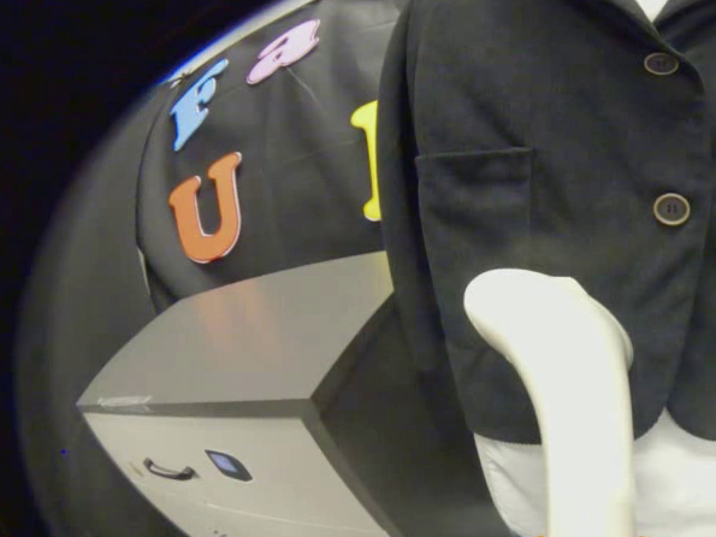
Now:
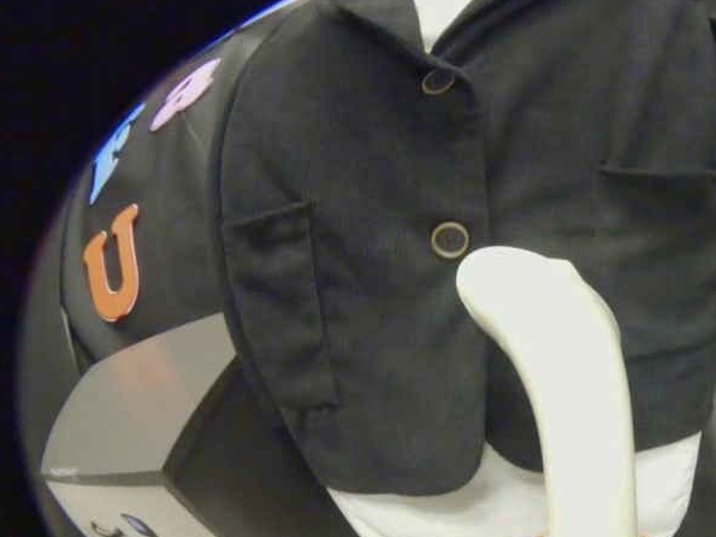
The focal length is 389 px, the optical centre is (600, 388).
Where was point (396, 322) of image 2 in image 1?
[608, 276]
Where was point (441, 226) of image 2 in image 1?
[664, 196]
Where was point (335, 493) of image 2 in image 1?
[483, 441]
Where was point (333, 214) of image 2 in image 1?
[555, 164]
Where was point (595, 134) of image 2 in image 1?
out of view
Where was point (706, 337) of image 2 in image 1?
out of view
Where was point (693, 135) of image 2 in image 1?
out of view
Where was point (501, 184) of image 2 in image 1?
out of view
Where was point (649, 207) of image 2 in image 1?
out of view
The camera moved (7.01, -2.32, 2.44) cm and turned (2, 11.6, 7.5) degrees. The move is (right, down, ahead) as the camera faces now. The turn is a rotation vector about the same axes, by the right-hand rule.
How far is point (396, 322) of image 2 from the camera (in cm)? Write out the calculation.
Match in image 1: (608, 276)
Lens distortion: too large to triangulate
Depth by eye ≈ 20.7 cm
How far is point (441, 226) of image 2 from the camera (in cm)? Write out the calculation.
Match in image 1: (664, 196)
Lens distortion: too large to triangulate
Depth by eye ≈ 18.6 cm
